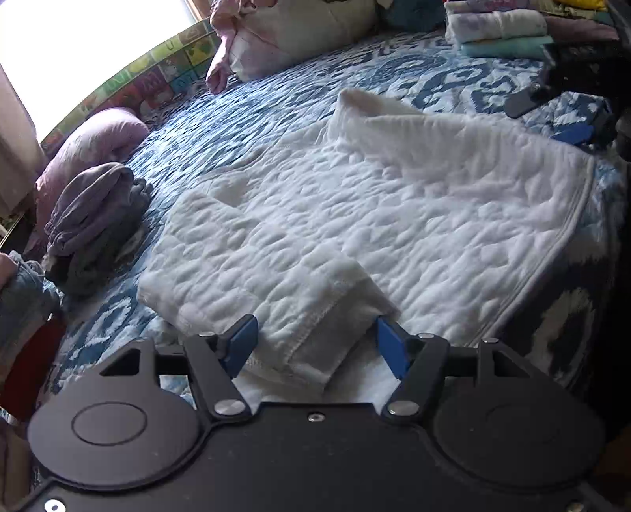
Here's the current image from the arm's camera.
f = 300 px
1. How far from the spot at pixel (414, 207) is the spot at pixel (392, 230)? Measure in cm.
2.5 centimeters
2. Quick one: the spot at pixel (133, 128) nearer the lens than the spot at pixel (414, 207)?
no
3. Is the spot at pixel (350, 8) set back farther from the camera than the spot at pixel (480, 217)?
yes
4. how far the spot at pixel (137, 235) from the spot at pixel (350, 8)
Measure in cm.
92.1 centimeters
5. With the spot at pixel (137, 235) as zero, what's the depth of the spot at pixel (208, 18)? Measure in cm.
81.9 centimeters
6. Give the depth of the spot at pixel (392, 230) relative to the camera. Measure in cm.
19.4 centimeters
